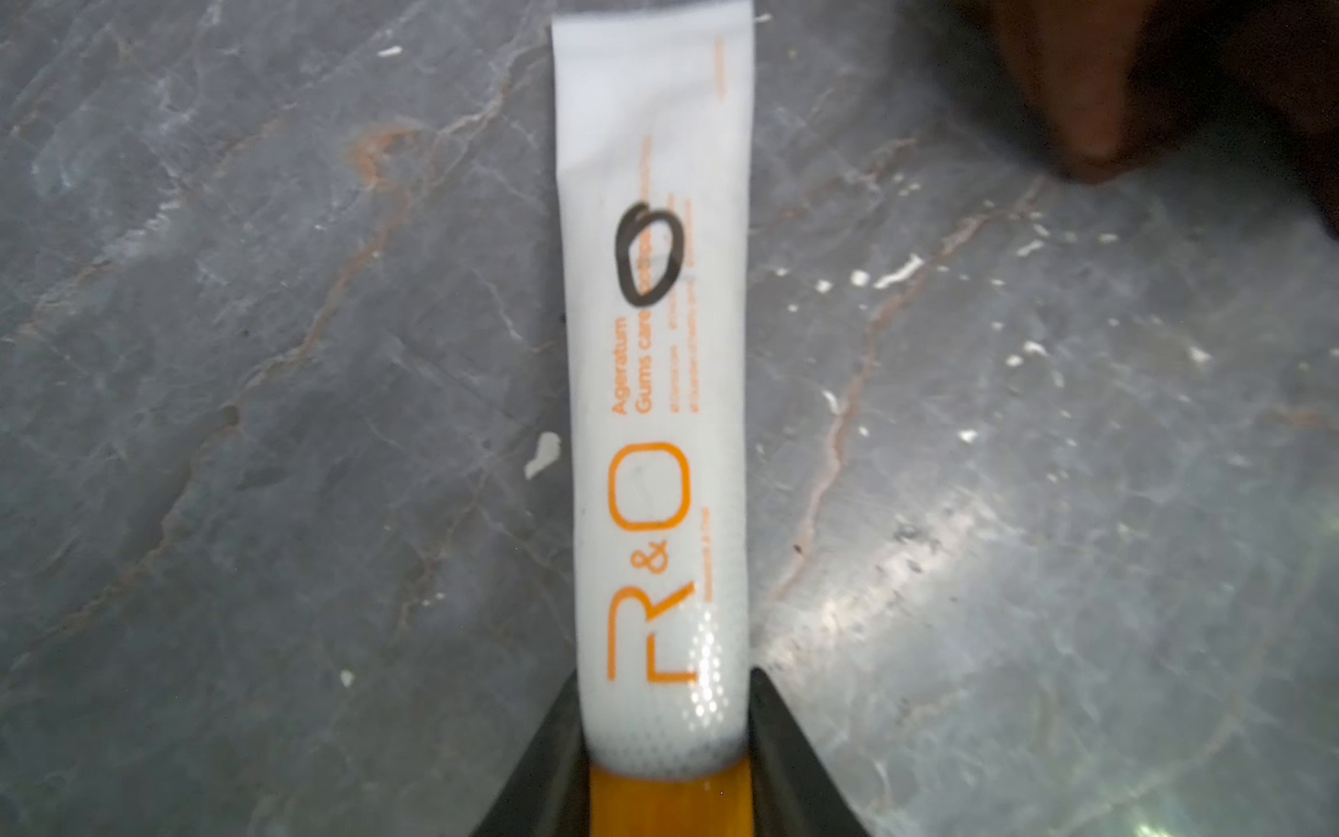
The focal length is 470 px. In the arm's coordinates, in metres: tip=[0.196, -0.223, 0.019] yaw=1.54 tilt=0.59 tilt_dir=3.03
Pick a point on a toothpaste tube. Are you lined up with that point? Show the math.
Toothpaste tube: pixel (656, 363)
Where the gripper would land: (666, 687)
Offset right in the picture ≈ -0.002 m
Offset up in the picture ≈ 0.059 m
Picture right, in the arm's axes = (cos(yaw), sin(yaw)) = (cos(1.54), sin(1.54)) = (0.031, 1.000)
Picture up, in the arm's axes = (-sin(yaw), cos(yaw)) = (-1.000, 0.031)
Move = offset right × picture right + offset up × picture up = -0.002 × (0.031, 1.000) + 0.059 × (-1.000, 0.031) = (-0.059, 0.000) m
New position = tip + move = (0.196, -0.223) + (-0.059, 0.000) = (0.137, -0.223) m
Distance to move = √((-0.059)² + 0.000²) = 0.059 m
Lined up (within 0.02 m)? 0.059 ≥ 0.02, so no
